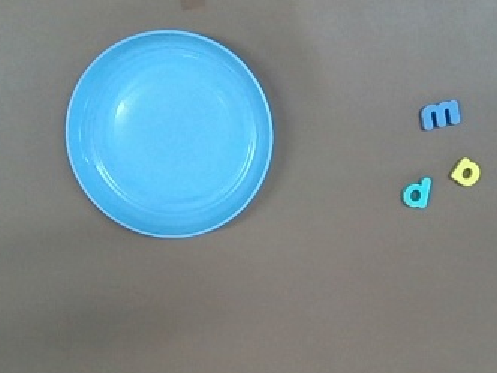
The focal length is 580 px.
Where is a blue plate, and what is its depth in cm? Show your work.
Pixel: (169, 135)
Edges: (66, 134), (273, 134)
Span in pixels = 273 - 66 = 207 px
Actual span: about 19.6 cm
Distance = focal length * actual span / span in pixels = 580 * 19.6 / 207 = 54.9 cm
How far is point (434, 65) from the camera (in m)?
0.570
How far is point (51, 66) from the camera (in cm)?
56.3
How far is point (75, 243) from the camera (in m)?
0.590
